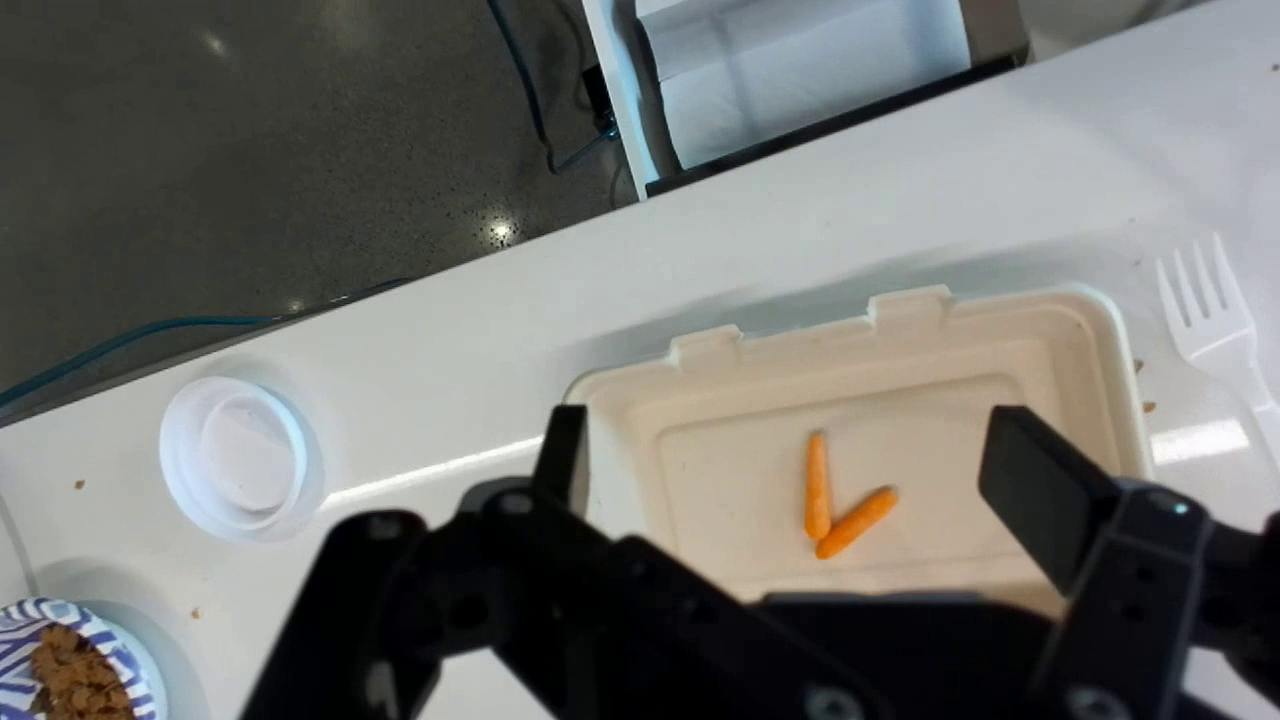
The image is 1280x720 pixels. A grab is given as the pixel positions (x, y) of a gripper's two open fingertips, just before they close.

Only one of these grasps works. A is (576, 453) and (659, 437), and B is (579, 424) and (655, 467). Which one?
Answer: A

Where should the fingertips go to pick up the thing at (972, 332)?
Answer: [[811, 300], [829, 389]]

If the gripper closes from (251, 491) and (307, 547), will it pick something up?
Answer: Yes

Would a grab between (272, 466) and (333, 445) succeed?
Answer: Yes

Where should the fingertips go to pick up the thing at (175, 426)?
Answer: [[250, 419], [262, 366]]

